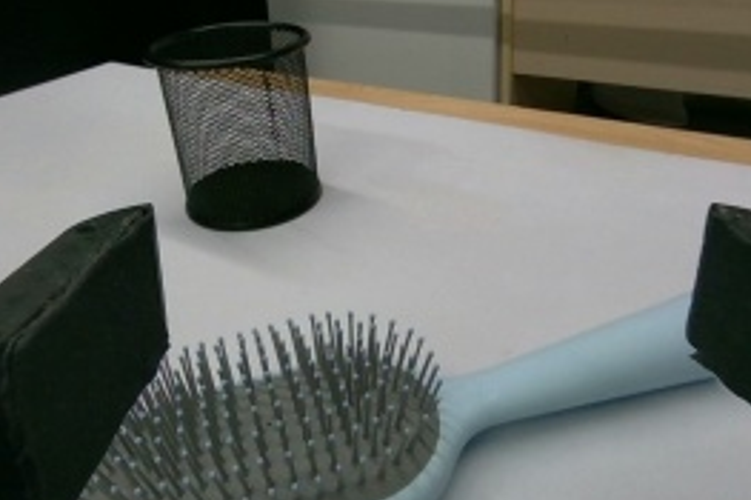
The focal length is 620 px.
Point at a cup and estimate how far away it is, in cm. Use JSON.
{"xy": [232, 64], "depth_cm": 30.2}
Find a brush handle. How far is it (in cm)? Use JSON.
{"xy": [623, 358], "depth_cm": 21.0}
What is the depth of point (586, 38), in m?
1.434
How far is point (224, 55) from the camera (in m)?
0.374
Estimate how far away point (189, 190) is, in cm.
35.5
